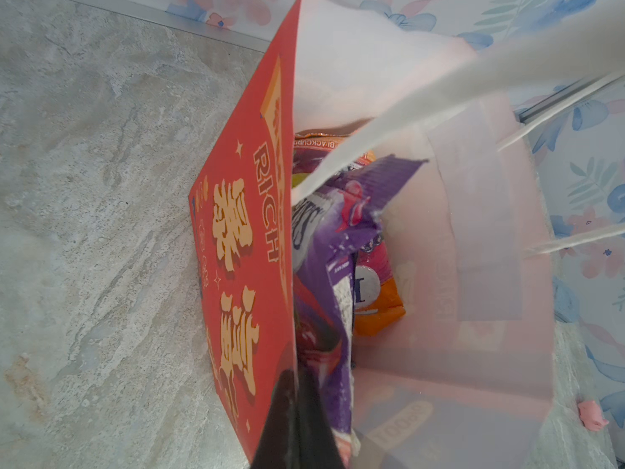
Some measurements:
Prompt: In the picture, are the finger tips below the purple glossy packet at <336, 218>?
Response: Yes.

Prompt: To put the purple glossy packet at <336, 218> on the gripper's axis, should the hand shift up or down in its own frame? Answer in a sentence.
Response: In the gripper frame, pointing straight at the purple glossy packet at <336, 218> requires the gripper to move up.

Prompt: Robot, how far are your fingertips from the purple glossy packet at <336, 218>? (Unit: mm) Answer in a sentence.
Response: The purple glossy packet at <336, 218> lies roughly 58 mm from the fingertips.

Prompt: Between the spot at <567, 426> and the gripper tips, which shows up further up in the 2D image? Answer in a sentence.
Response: In the 2D image, the gripper tips appear further up.

